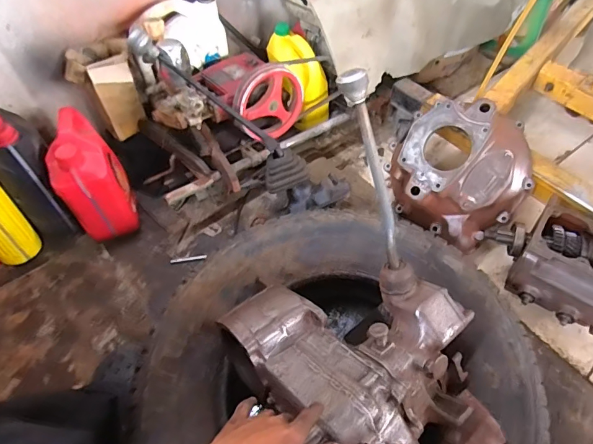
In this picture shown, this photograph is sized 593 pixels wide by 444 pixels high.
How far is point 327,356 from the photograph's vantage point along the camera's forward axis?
2.054 ft

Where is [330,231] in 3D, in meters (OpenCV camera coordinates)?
(0.075, 0.020, 0.868)

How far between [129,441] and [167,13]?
35.69 inches

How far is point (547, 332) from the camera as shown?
90.8 centimetres

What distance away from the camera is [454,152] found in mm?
1171

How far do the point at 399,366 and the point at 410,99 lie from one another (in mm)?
814

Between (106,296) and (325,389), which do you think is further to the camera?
(106,296)

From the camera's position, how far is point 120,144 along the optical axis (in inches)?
45.35

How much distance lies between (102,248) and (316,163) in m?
0.59

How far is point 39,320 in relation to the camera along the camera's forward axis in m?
0.98

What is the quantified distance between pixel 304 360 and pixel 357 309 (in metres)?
0.34

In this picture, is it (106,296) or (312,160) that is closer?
(106,296)

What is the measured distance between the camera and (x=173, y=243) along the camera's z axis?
108.4 cm

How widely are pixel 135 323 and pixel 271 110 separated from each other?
587mm

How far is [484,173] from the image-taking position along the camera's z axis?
2.958 ft

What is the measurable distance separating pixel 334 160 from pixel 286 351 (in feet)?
2.38

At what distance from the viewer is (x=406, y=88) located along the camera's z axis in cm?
116.9

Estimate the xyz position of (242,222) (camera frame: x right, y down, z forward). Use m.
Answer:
(-0.137, 0.002, 1.105)

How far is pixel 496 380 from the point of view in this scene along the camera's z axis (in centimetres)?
67.9

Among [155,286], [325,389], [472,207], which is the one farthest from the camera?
[155,286]

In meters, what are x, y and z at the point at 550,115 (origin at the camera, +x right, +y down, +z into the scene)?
(0.847, -0.355, 1.301)

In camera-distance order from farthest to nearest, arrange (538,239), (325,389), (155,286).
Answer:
(155,286), (538,239), (325,389)
